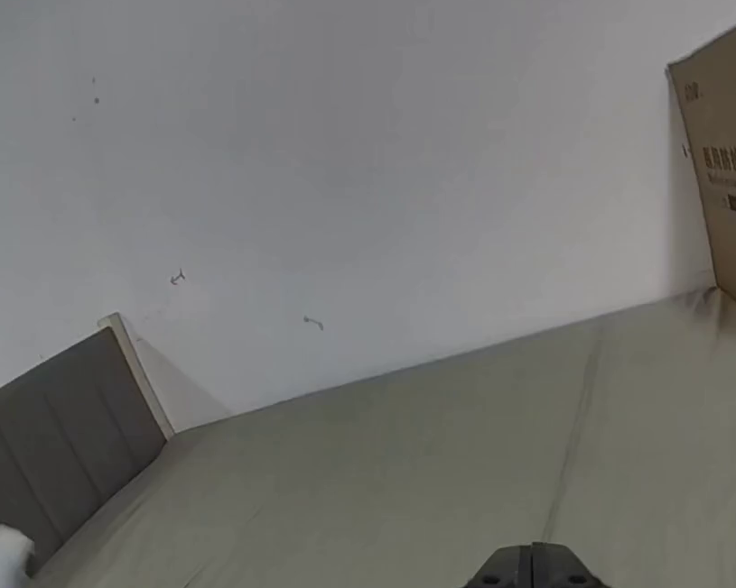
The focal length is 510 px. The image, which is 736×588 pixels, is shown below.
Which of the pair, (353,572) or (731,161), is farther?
(731,161)

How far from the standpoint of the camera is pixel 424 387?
102.2cm

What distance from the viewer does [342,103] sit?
110.1 cm

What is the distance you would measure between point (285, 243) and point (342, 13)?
534 mm

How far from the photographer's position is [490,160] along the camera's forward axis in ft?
3.418

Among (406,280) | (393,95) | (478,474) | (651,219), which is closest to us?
(478,474)

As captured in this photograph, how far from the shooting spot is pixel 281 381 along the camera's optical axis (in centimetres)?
131.6

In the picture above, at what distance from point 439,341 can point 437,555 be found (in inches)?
27.07

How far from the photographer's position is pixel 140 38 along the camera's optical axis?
1.201 meters

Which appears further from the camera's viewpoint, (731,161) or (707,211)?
(707,211)

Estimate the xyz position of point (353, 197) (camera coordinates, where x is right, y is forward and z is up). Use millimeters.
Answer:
(-37, 1147, 213)

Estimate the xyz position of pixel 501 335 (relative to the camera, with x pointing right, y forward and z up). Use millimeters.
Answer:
(298, 1122, -92)

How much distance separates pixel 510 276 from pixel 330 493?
1.996ft

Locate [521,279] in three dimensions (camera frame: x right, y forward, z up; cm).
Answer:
(33.1, 107.9, 3.5)

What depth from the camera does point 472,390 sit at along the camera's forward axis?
3.007 ft

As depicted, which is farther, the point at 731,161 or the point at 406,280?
the point at 406,280

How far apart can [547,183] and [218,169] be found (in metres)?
0.772

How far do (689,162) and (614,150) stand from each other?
0.169 metres

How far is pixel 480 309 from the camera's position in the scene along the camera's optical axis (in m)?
1.122

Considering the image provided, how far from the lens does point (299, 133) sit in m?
1.147

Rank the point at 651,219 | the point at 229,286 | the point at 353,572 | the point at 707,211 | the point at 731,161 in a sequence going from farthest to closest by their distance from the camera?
1. the point at 229,286
2. the point at 651,219
3. the point at 707,211
4. the point at 731,161
5. the point at 353,572

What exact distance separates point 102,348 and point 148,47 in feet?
2.560

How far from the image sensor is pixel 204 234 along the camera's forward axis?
1278 millimetres
